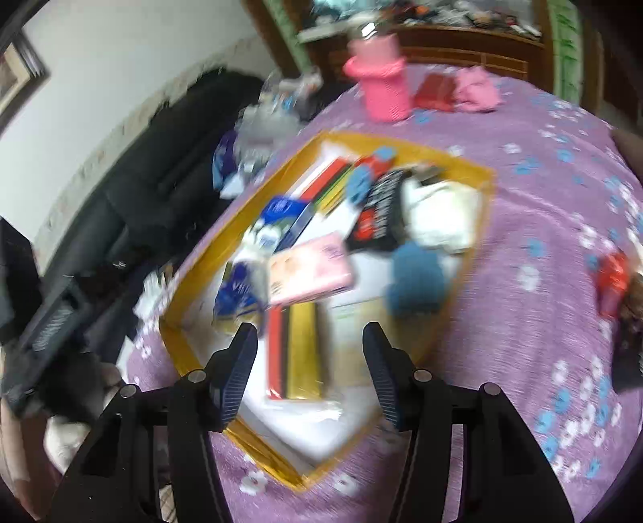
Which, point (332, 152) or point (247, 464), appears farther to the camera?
point (332, 152)

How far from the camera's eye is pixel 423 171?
206mm

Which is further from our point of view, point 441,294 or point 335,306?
point 335,306

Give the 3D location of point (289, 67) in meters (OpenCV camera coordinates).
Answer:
(-0.117, -1.199, 1.158)

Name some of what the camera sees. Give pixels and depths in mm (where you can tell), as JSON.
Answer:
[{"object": "black pack", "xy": [377, 213], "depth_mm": 201}, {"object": "beige pack", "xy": [354, 334], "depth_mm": 186}, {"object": "yellow-rimmed tray", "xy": [400, 145]}, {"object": "pink tissue pack", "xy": [309, 267], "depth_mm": 211}, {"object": "white pack", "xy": [437, 213], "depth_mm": 172}]

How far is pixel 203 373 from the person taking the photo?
0.08m

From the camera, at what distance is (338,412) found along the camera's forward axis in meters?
0.16

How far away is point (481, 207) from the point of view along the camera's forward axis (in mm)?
197

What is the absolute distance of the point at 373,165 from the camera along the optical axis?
23.5 centimetres

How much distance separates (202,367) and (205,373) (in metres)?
0.17

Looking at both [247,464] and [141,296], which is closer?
[247,464]

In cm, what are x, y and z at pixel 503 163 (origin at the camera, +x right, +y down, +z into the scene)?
(23.7, -12.3, 21.4)

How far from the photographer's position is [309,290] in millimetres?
200

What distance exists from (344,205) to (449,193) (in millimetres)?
110

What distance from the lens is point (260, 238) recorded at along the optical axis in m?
0.27

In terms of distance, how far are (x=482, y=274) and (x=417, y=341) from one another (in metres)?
0.08

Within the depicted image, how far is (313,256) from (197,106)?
1142mm

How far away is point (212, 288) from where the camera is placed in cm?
27.0
